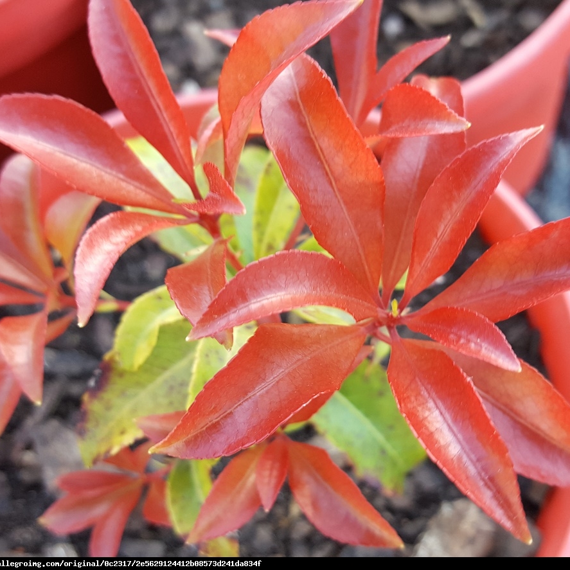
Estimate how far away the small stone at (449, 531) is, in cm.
33.1
